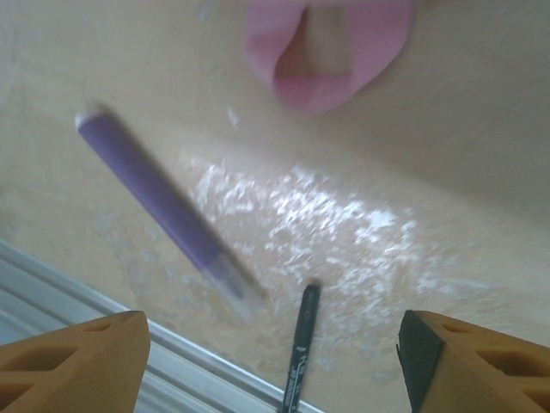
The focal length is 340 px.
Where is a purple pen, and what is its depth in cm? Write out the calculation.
Position in the image: (159, 207)
Edges: (86, 111), (258, 307)
Span in the image = sqrt((258 - 86)^2 + (307 - 111)^2) = 261 px
Actual span ≈ 14.0 cm
Distance = focal length * actual span / span in the image = 340 * 14.0 / 261 = 18.2 cm
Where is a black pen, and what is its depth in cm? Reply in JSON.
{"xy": [300, 353], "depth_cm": 17.7}
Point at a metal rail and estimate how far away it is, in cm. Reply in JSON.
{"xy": [53, 294], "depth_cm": 23.9}
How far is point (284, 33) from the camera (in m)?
0.136
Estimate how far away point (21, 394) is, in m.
0.058
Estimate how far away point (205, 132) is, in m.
0.161
